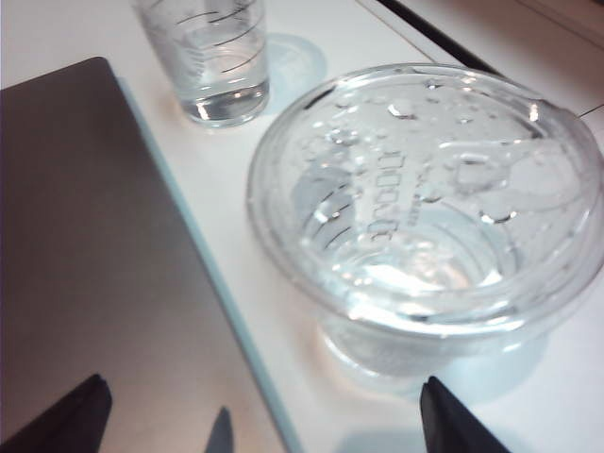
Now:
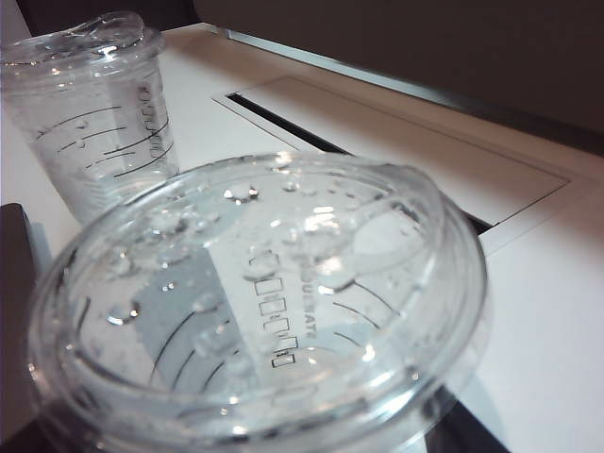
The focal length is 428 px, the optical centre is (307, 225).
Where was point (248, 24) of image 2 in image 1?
out of view
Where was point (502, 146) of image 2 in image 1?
[592, 31]
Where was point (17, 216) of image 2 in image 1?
[105, 69]
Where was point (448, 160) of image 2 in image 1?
[534, 42]
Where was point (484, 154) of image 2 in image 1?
[573, 38]
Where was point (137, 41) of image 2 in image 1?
out of view
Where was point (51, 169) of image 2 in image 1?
[154, 32]
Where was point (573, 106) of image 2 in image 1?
out of view
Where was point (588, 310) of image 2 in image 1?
out of view
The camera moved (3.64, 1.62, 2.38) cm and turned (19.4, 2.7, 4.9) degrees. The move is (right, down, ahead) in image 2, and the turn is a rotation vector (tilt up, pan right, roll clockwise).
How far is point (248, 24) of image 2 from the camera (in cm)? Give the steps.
In image 1: out of view, so can't triangulate
Depth by eye ≈ 68.0 cm
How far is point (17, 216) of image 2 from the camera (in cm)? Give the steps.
In image 1: (105, 69)
Lens distortion: small
Without the rotation = (105, 69) rotated by (-19.4, -2.7, -4.9) degrees = (86, 236)
Disparity in x = 86 - 17 = 69 px
Pixels from centre = 86 - 307 = -221 px
Depth = (focal length × move right - pixels from centre × move ahead) / disparity = (428 × 3.64 - (-221) × 2.38) / 69 = (1557.92 - (-525.98)) / 69 = 2083.9 / 69 = 30.2 cm
